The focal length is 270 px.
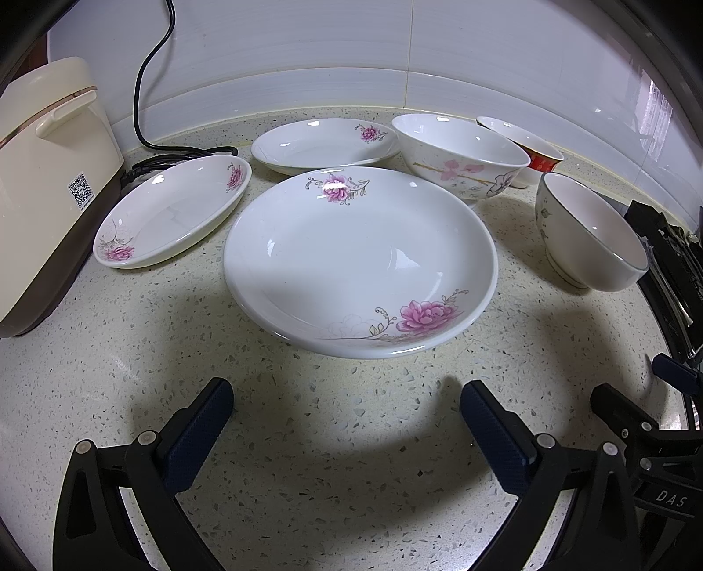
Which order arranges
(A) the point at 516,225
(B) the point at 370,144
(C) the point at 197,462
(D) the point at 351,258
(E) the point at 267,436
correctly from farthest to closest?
(B) the point at 370,144, (A) the point at 516,225, (D) the point at 351,258, (E) the point at 267,436, (C) the point at 197,462

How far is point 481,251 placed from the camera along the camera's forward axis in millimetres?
140

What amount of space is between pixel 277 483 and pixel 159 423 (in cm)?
6.3

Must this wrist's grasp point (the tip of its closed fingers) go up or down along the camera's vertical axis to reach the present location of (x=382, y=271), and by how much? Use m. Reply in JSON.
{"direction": "up", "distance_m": 0.052}

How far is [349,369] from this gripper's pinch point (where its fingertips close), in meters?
0.013

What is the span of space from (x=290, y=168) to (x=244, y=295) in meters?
0.127

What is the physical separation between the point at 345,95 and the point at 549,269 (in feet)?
0.922

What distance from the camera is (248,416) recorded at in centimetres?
10.3

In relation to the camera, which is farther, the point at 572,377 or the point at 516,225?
the point at 516,225

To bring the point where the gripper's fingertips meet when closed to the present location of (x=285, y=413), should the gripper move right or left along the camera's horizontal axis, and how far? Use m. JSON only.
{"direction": "left", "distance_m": 0.026}

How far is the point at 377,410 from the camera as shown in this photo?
10.8 cm

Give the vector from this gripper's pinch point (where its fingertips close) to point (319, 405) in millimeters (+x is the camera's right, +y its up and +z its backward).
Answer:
(-12, -9, 22)

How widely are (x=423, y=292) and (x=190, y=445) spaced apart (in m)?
0.128

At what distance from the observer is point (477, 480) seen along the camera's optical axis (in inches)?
3.35

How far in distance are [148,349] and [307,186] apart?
0.147 m

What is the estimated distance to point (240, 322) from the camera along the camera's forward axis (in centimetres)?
13.1

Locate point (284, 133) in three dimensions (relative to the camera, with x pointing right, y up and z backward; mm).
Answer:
(-67, 179, -241)

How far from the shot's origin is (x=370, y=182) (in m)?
0.183

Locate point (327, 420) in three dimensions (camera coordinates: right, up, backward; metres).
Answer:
(-0.008, -0.049, -0.104)

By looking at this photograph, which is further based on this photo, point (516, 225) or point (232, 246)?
point (516, 225)

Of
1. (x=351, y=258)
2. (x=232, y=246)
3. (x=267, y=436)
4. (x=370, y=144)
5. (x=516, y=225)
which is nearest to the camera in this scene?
(x=267, y=436)

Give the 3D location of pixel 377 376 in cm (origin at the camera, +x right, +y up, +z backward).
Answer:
(1.4, -3.4, -11.7)

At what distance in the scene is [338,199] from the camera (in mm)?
183

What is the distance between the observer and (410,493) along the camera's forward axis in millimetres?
85

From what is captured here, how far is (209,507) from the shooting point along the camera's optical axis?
0.075 m

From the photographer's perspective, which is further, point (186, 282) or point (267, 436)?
point (186, 282)

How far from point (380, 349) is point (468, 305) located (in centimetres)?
5.4
